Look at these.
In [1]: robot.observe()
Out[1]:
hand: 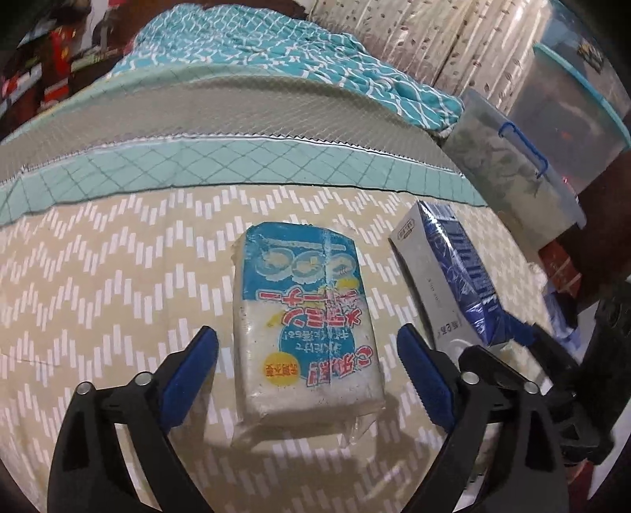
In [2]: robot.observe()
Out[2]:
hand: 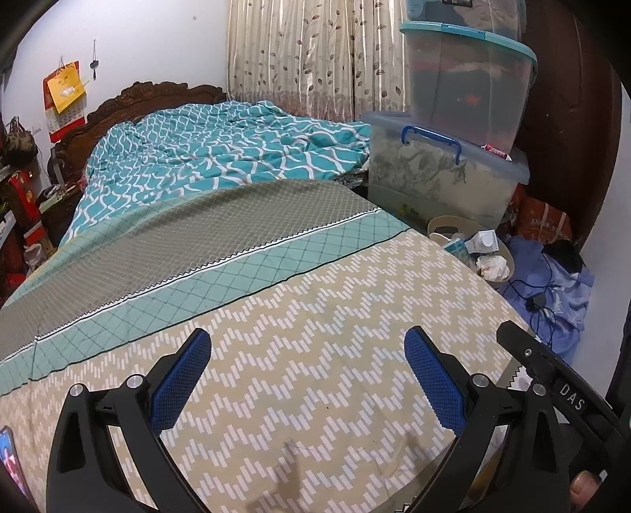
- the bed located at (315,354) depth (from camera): 24 cm
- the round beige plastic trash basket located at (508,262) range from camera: 39 cm
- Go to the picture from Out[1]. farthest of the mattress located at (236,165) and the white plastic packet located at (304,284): the mattress
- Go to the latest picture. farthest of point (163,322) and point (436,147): point (436,147)
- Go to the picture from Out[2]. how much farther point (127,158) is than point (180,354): 100 cm
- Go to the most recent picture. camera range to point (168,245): 39 cm
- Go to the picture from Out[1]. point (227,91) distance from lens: 31 cm
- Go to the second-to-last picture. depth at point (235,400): 11 cm
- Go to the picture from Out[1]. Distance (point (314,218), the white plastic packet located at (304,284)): 9 cm
